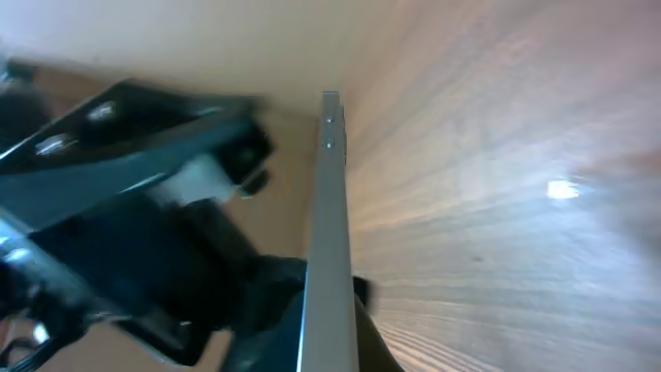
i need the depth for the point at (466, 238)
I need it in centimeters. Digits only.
29.9
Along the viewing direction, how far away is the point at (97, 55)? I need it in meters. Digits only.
0.784
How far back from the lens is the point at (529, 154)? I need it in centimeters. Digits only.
25.1
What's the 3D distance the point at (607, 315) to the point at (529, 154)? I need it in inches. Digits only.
4.6
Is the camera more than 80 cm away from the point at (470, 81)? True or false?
false
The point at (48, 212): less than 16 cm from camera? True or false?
true
